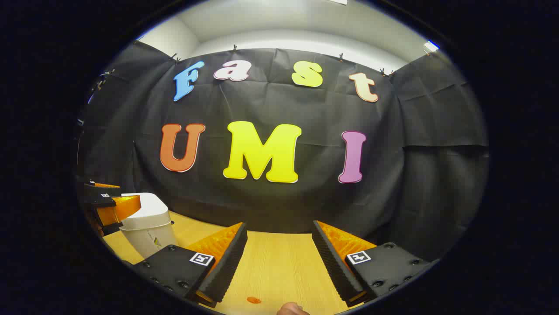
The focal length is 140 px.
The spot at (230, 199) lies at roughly 66 cm from the camera.
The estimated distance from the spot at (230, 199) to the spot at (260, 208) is 16 cm.
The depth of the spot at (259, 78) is 69 cm.
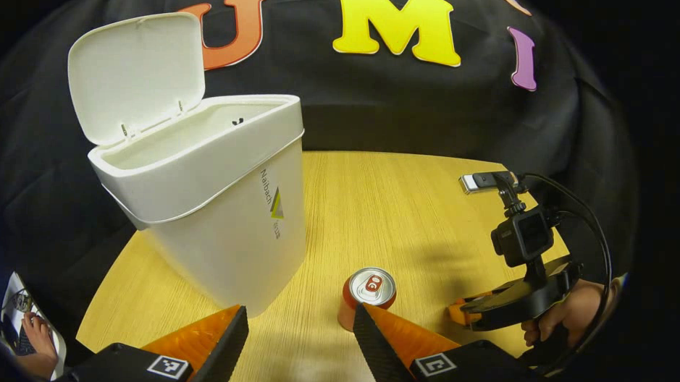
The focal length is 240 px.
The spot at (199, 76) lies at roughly 26 cm from the camera.
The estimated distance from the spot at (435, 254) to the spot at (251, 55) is 63 cm.
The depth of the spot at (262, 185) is 20 cm.
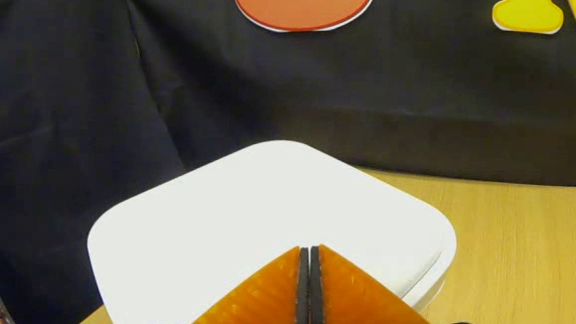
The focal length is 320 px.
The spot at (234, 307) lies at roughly 10 cm from the camera.
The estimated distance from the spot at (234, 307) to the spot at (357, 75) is 43 cm.
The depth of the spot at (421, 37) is 38 cm.
